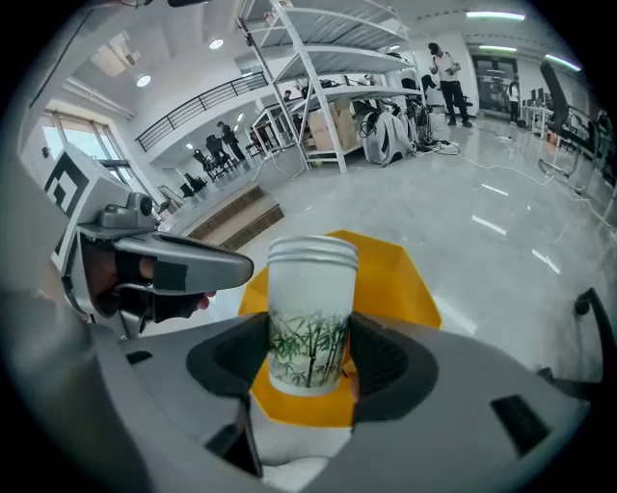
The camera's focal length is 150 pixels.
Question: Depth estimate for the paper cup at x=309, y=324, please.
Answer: 77 millimetres

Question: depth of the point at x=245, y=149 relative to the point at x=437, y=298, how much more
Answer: 4948 millimetres

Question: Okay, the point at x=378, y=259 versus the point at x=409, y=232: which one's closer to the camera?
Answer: the point at x=378, y=259

